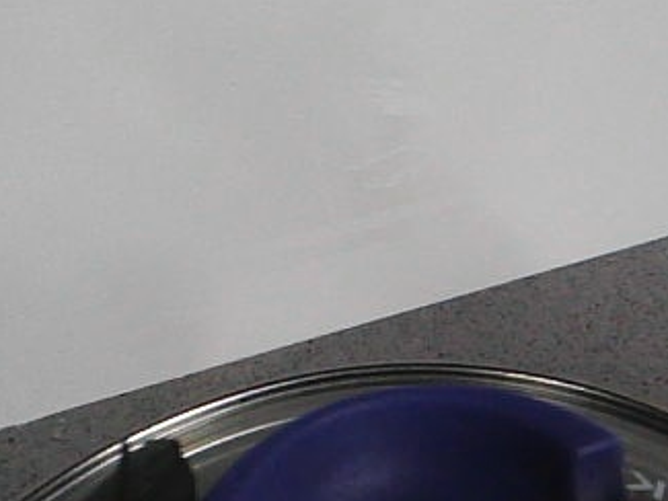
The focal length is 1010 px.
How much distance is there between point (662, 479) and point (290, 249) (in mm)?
246

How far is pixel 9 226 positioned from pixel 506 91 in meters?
0.195

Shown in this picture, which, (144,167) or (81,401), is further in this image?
(81,401)

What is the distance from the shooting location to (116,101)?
1.156 feet

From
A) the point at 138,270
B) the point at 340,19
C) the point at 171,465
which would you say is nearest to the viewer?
the point at 171,465

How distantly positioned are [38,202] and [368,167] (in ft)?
0.404

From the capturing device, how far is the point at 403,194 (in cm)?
42.0

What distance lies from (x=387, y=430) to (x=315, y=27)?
0.877ft

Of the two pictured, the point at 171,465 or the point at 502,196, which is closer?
the point at 171,465

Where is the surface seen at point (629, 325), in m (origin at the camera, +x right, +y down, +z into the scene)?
(0.129, 0.033, 0.434)

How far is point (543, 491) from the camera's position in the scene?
0.360 ft

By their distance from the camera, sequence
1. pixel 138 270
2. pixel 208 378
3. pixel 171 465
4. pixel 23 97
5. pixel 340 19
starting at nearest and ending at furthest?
pixel 171 465, pixel 23 97, pixel 340 19, pixel 138 270, pixel 208 378

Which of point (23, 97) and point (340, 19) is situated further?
point (340, 19)

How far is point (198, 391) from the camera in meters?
0.417

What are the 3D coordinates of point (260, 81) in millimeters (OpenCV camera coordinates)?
(-26, -61, 368)

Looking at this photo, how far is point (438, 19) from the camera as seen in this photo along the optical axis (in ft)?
1.251

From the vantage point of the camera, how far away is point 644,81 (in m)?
0.435

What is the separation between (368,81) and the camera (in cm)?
38.4

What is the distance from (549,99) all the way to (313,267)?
0.402 ft

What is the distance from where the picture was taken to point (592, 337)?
1.401 feet

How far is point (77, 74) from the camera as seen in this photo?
34.3 centimetres

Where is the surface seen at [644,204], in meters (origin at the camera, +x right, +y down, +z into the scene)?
(0.150, -0.022, 0.477)

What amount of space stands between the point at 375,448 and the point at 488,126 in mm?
315
